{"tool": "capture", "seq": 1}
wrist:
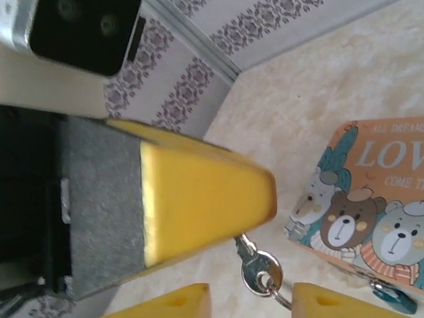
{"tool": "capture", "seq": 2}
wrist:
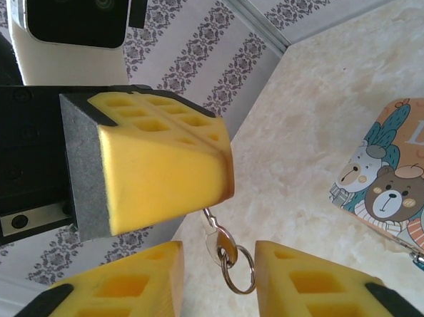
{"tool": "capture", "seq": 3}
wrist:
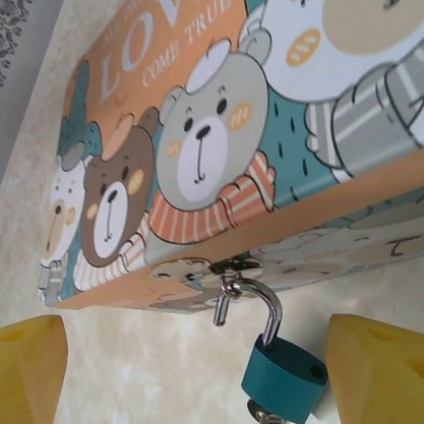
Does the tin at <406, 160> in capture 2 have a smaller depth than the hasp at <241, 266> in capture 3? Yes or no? no
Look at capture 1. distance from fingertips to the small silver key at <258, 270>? about 0.7in
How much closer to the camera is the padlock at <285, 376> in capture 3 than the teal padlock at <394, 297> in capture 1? 5.3in
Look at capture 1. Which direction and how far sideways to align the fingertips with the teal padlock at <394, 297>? right 4.2in
